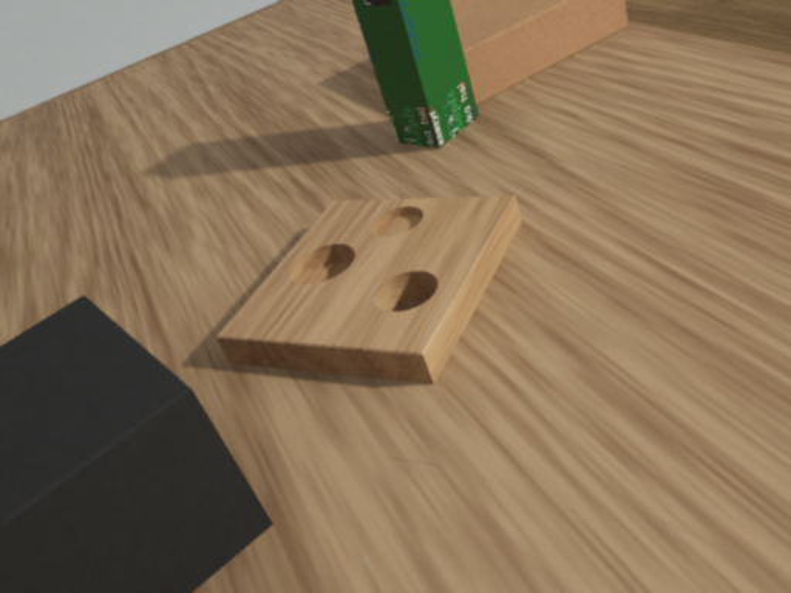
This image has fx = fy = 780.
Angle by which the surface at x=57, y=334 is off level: 0°
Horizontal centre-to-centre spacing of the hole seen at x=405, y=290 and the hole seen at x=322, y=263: 42 mm
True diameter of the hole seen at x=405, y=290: 21 mm
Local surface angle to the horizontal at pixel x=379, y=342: 2°
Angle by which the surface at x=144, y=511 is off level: 90°
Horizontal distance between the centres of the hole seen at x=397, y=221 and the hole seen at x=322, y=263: 32 mm
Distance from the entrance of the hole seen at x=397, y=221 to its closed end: 4 mm
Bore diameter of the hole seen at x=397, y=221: 19 mm
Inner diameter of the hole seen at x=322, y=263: 24 mm
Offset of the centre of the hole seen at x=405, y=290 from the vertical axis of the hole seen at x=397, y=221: 45 mm
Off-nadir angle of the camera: 56°
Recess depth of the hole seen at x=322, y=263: 8 mm
